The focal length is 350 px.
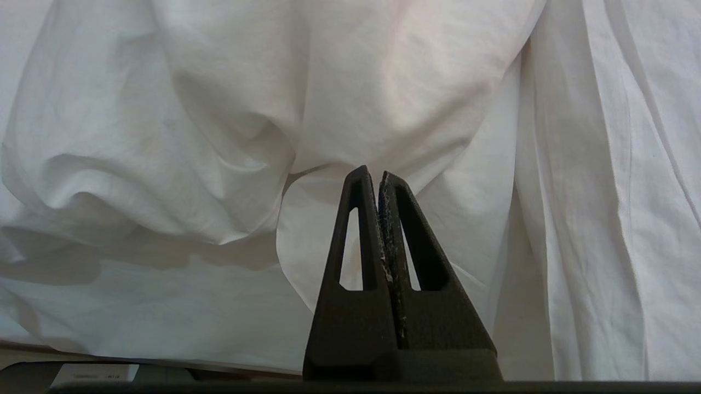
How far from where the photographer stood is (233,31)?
0.128 meters

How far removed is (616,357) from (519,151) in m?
0.096

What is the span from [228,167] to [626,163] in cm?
17.5

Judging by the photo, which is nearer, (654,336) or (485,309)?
(654,336)

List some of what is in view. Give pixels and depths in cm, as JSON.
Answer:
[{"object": "draped folds", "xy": [230, 137], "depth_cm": 16.0}]

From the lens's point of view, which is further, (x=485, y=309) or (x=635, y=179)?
(x=485, y=309)

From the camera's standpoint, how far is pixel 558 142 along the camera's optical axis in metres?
0.154

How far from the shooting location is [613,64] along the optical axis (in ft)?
0.497

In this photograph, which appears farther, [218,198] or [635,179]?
[218,198]

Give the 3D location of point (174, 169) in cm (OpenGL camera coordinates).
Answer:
(-8.9, 1.4, -17.3)

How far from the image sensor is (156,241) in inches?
10.66

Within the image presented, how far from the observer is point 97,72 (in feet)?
0.544

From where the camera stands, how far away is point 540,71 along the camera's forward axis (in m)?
0.167

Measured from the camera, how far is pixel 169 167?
0.565ft

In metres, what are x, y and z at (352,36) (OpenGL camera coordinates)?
(0.000, 0.058, -0.125)

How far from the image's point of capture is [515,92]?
7.09 inches

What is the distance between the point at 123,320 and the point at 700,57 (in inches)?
18.16

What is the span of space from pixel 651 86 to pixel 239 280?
11.11 inches
